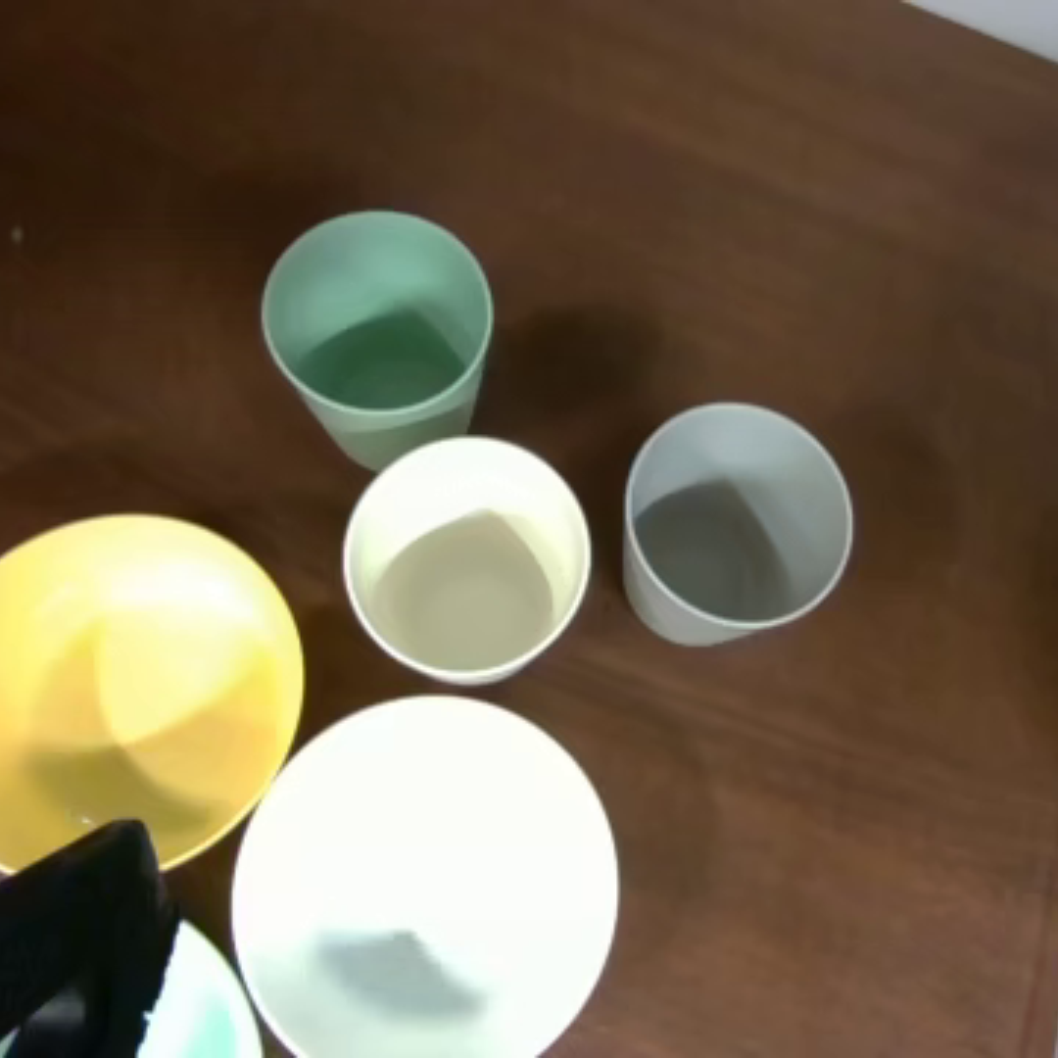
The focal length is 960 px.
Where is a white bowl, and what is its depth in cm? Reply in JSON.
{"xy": [424, 891], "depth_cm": 34.1}
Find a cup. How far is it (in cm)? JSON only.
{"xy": [736, 542], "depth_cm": 39.6}
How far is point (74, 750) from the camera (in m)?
0.341
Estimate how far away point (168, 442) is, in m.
0.386
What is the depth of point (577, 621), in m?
0.383
